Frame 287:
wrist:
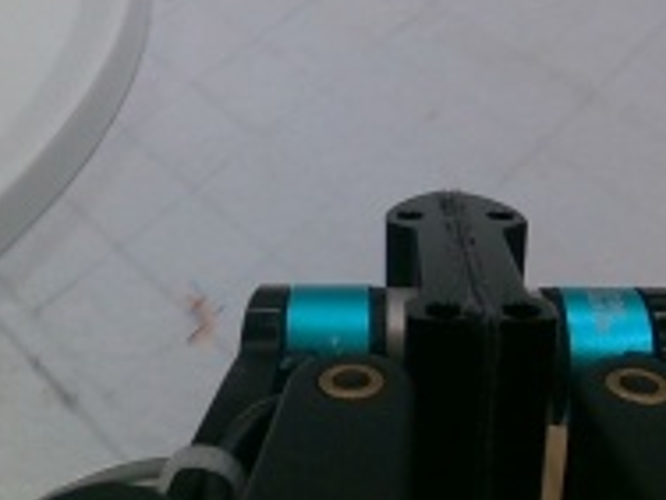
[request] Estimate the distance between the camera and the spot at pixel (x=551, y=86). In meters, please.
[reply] Somewhere near 0.17 meters.
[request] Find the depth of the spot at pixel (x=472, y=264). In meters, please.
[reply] Roughly 0.08 meters from the viewpoint.
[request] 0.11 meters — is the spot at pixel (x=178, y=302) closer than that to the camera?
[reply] no
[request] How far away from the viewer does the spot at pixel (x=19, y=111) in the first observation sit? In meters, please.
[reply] The camera is 0.16 meters from the spot at pixel (x=19, y=111) in the first observation.
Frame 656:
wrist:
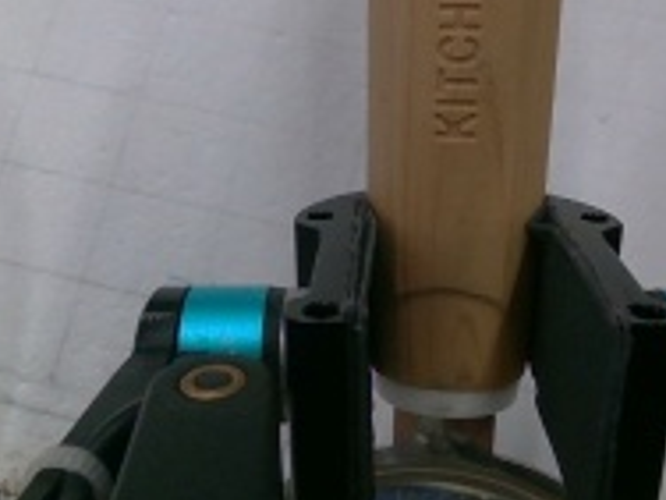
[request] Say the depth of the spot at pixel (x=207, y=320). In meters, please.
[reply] Its depth is about 0.08 meters.
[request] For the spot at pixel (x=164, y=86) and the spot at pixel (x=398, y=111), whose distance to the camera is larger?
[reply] That's the spot at pixel (x=164, y=86).
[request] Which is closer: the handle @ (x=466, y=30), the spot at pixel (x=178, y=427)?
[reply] Should be the spot at pixel (x=178, y=427).
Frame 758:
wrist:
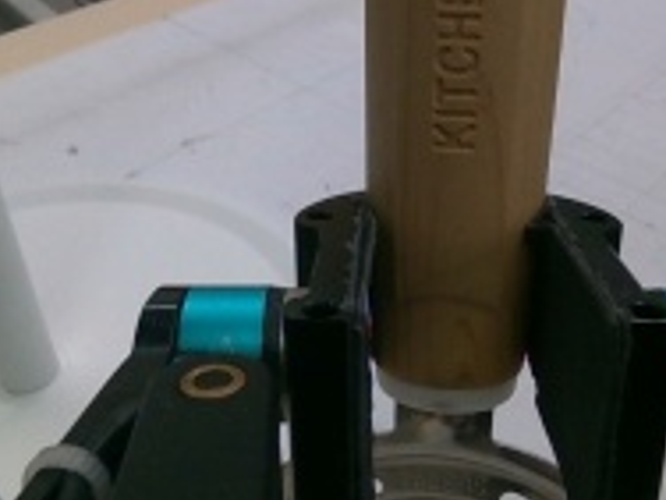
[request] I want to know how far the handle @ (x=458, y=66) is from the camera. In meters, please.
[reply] That's 0.09 meters.
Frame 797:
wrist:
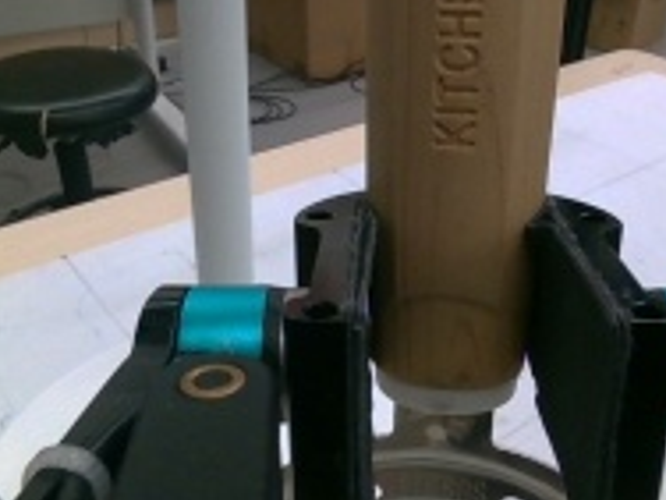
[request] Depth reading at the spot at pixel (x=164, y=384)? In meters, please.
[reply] That's 0.07 meters.
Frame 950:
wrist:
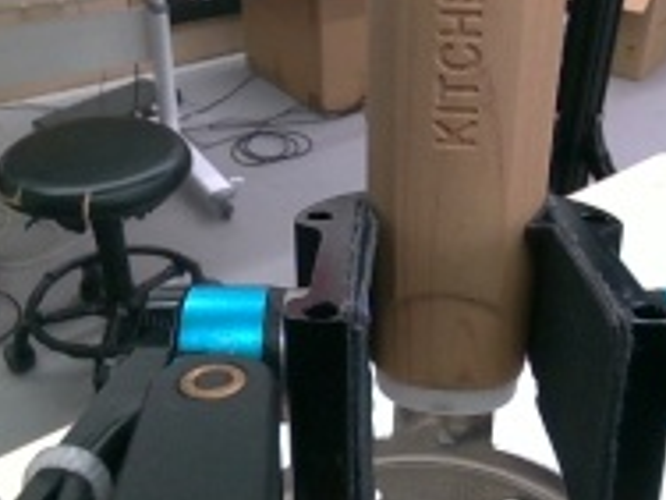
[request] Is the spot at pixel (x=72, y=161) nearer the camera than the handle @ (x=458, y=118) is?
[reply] no
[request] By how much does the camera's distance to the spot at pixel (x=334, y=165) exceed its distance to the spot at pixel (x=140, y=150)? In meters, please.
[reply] Looks like 0.82 meters.
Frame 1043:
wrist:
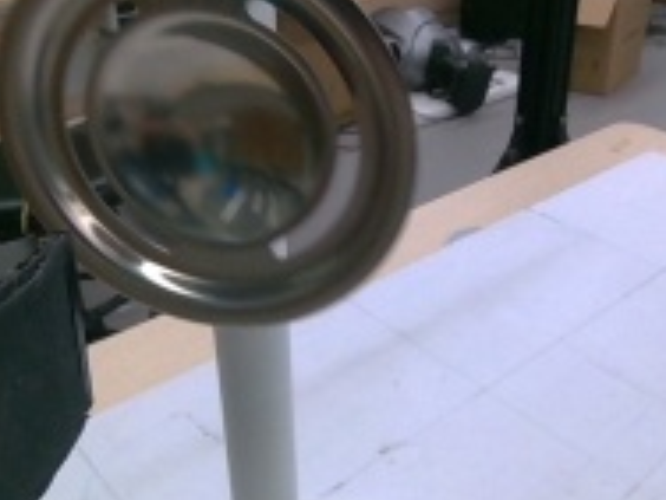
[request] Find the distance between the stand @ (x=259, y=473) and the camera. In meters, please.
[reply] The stand @ (x=259, y=473) sits about 0.21 meters away.
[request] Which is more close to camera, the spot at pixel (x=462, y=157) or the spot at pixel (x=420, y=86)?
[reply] The closer one is the spot at pixel (x=462, y=157).
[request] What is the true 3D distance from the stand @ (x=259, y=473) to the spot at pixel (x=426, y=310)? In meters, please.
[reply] ~0.33 meters
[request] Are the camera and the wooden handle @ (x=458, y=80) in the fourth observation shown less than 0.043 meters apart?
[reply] no
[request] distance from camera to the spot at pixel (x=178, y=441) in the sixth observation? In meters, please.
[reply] Somewhere near 0.42 meters.
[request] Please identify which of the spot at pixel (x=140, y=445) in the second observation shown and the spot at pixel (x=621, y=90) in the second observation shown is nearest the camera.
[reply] The spot at pixel (x=140, y=445) in the second observation shown, it seems.
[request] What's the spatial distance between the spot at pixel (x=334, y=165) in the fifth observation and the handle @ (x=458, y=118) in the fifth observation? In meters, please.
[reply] It comes to 2.02 meters.
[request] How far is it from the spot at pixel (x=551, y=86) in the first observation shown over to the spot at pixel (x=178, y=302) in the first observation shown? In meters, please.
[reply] Approximately 0.10 meters.
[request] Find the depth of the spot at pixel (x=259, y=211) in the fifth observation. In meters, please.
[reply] About 1.89 meters from the camera.
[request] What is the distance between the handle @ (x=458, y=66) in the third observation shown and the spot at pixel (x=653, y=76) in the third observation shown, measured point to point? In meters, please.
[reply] About 0.40 meters.
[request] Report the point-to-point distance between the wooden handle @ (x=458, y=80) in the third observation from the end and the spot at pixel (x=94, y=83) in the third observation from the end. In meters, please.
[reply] Somewhere around 1.22 meters.
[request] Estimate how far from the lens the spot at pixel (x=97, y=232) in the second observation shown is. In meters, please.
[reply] Approximately 0.15 meters.
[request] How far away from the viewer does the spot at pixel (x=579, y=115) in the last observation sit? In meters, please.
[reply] That's 2.43 meters.
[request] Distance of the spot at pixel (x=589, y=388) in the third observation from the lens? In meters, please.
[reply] Roughly 0.08 meters.
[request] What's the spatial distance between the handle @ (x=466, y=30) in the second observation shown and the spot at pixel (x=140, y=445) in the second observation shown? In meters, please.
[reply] I'd say 0.06 meters.
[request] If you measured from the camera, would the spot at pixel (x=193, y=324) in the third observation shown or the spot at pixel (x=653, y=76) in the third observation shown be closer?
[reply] The nearer one is the spot at pixel (x=193, y=324) in the third observation shown.
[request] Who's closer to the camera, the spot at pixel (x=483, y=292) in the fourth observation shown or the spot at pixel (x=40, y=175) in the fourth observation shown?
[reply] It looks like the spot at pixel (x=483, y=292) in the fourth observation shown is nearer.
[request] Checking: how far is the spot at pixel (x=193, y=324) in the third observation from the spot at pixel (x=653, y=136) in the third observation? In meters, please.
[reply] My estimate is 0.36 meters.
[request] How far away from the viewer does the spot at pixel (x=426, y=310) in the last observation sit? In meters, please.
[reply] Somewhere near 0.53 meters.
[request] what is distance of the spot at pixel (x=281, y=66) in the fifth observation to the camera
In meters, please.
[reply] That's 2.45 meters.
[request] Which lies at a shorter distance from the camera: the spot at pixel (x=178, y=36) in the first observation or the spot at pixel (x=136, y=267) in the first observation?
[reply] Looks like the spot at pixel (x=136, y=267) in the first observation.
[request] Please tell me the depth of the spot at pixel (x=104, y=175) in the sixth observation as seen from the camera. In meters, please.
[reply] About 0.14 meters from the camera.
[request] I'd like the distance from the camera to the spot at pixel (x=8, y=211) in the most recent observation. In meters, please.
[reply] Close to 1.11 meters.
